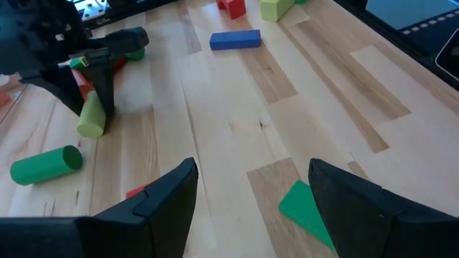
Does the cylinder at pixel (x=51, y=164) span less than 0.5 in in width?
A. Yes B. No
B. No

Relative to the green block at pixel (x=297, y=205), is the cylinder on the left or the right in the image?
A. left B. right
A. left

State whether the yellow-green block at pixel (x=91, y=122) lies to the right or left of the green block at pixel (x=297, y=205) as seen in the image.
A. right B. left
B. left

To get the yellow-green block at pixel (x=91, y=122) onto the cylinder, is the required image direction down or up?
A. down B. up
A. down

